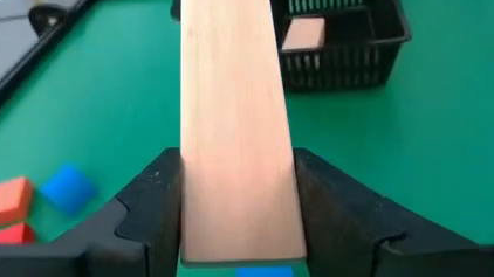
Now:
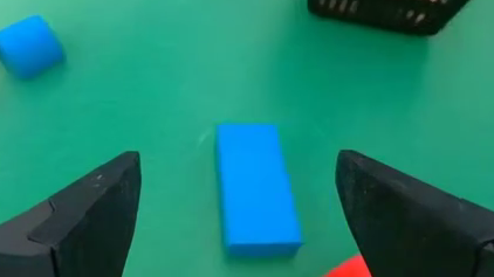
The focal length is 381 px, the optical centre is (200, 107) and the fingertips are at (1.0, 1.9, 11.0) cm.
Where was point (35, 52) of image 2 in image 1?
[74, 193]
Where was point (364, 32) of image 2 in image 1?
[331, 95]
